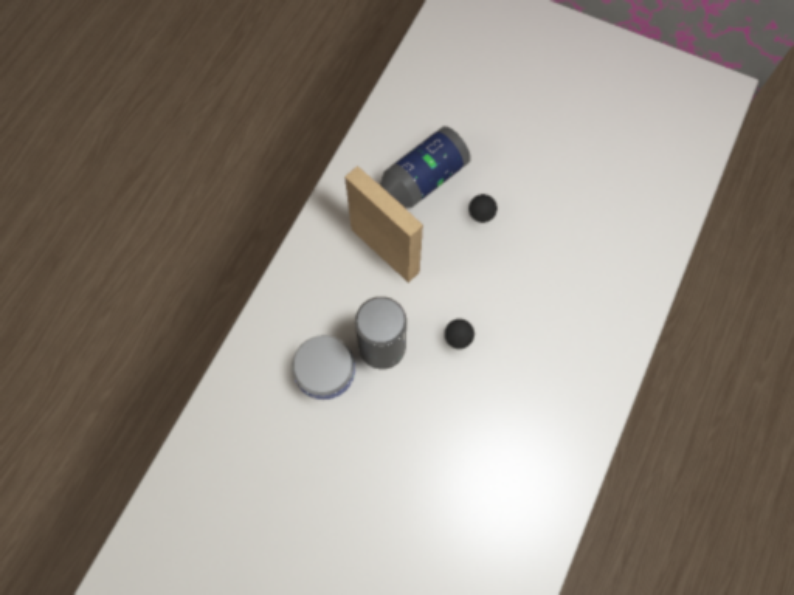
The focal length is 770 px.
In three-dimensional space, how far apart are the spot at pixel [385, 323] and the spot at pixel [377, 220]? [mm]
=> 144mm.
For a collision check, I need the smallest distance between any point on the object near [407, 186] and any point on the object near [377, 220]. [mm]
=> 11mm.
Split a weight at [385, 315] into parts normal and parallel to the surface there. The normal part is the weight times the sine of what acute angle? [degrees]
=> 90 degrees.
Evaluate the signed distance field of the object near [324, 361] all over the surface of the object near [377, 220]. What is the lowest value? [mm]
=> 132mm.
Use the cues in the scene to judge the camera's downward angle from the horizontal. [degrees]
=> 70 degrees.
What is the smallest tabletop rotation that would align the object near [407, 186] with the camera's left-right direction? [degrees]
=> 41 degrees.
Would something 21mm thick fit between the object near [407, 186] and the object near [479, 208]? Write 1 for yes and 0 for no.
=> 1
